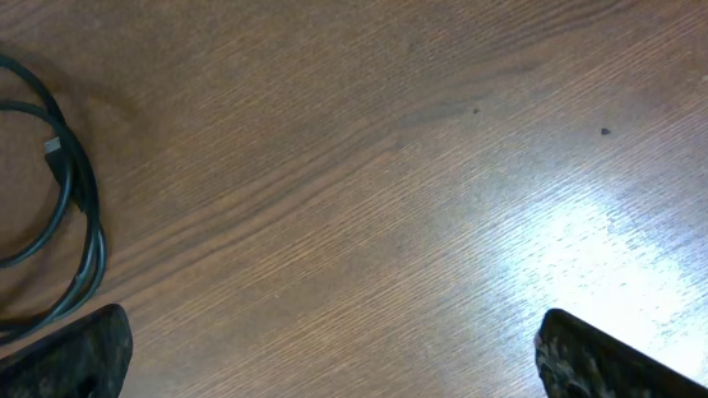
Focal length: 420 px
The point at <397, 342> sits 27.2cm from the camera.
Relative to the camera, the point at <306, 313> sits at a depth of 26.3cm.
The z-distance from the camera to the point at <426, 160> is 25.8cm.
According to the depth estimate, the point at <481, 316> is 27.5cm from the camera.
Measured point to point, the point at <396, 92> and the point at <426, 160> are 4.5cm apart.
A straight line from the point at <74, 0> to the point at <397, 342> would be 28.4cm long.
